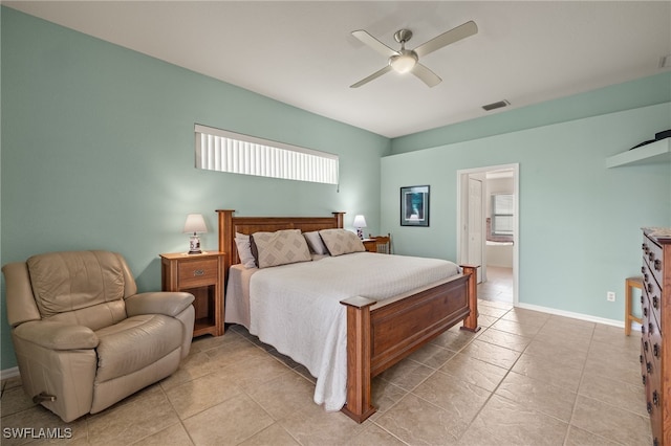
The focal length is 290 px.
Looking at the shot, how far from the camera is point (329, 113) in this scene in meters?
4.63

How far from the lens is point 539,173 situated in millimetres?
3979

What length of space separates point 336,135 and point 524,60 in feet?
9.14

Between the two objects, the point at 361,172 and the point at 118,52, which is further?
the point at 361,172

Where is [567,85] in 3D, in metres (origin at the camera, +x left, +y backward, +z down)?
(-2.94, -3.65, -1.75)

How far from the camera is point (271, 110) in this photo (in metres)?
4.03

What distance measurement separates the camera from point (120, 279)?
8.30 ft

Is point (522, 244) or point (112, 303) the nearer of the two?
point (112, 303)

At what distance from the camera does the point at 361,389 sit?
72.5 inches

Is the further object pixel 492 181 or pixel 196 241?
pixel 492 181

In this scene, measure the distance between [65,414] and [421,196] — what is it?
504 centimetres

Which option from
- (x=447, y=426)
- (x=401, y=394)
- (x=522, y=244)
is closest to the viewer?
(x=447, y=426)

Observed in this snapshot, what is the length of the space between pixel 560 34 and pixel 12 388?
540 cm

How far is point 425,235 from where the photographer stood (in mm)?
5258

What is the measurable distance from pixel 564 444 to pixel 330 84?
3.82 meters

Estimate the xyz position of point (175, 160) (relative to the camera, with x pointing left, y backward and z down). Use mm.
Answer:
(1778, -3199, -694)

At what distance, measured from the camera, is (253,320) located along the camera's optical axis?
9.41 feet

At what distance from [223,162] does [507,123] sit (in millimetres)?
4325

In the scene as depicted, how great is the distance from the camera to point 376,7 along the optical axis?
2.28 m

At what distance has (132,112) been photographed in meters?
2.90

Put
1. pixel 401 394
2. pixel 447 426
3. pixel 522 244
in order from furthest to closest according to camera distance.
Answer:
1. pixel 522 244
2. pixel 401 394
3. pixel 447 426

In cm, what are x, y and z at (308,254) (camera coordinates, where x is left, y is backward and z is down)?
(33, -357, 40)

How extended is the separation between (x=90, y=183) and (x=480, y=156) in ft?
16.3
